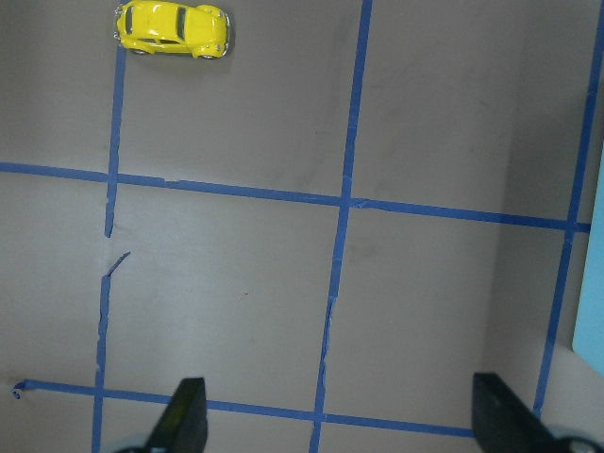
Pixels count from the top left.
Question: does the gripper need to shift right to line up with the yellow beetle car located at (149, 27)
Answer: no

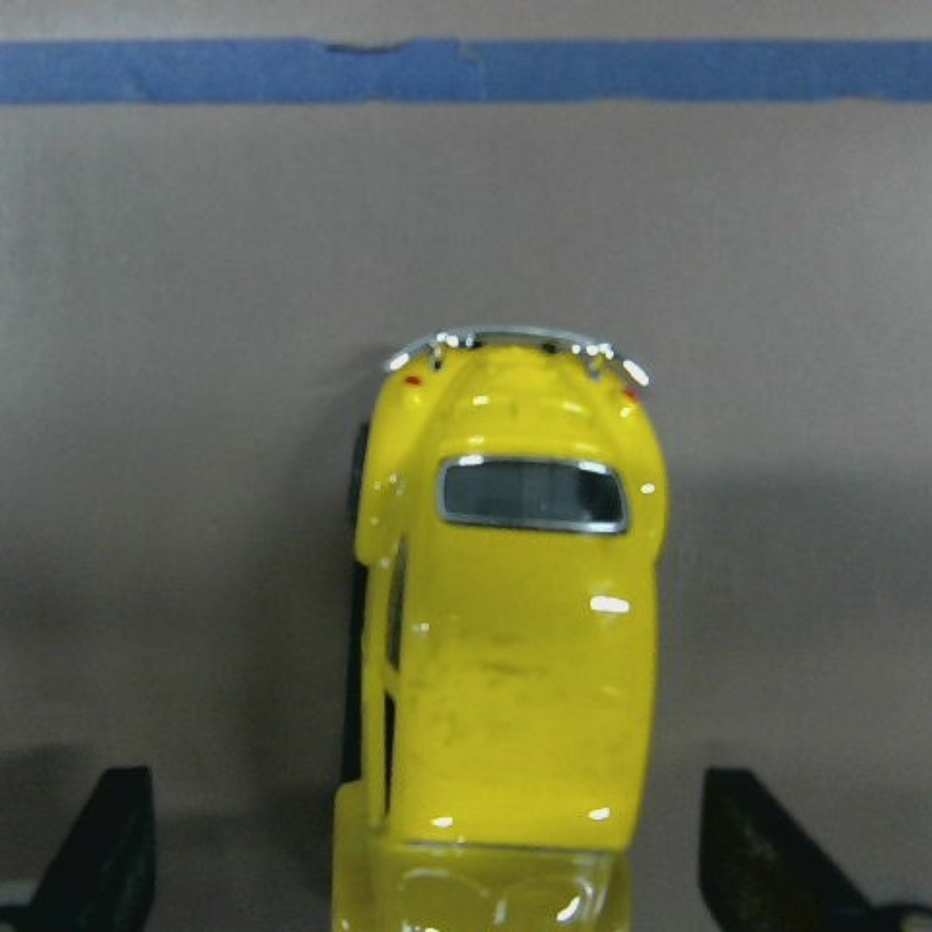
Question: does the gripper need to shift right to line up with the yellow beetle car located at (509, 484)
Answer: yes

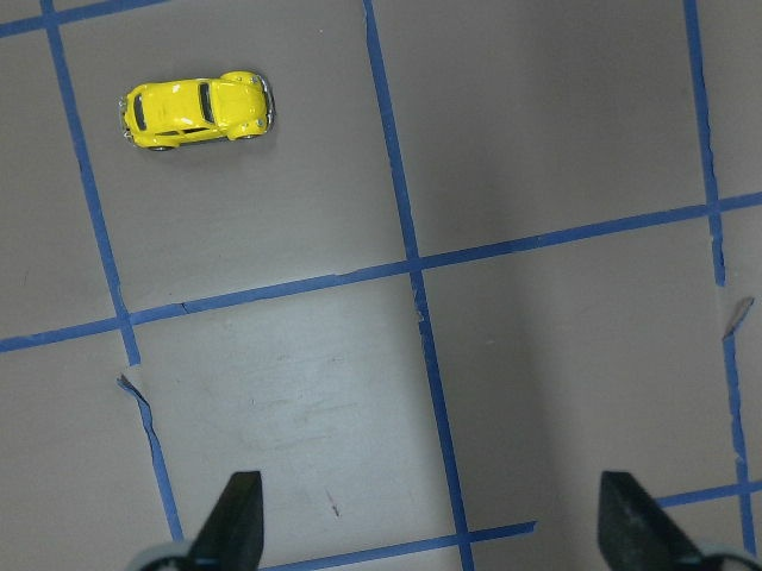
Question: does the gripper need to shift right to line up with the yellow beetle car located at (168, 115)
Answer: no

